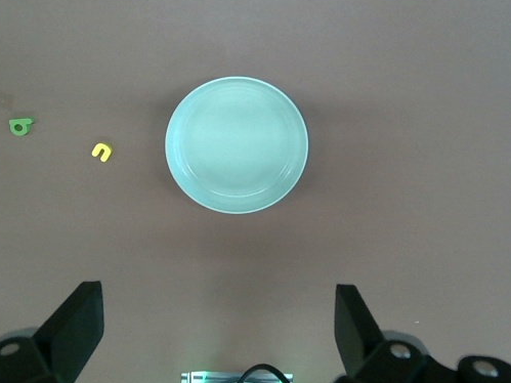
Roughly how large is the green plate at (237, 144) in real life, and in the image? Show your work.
True size ≈ 19.9 cm
Edge pixels: (165, 145), (308, 145)
Size in pixels = 308 - 165 = 143 px
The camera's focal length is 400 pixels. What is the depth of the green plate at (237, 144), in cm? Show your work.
Distance = focal length * true size / size in pixels = 400 * 19.9 / 143 = 55.7 cm
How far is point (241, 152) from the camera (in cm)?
57.5
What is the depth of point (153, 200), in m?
0.598
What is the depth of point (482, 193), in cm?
60.0
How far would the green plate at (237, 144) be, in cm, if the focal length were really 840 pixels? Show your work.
Distance = focal length * true size / size in pixels = 840 * 19.9 / 143 = 116.9 cm
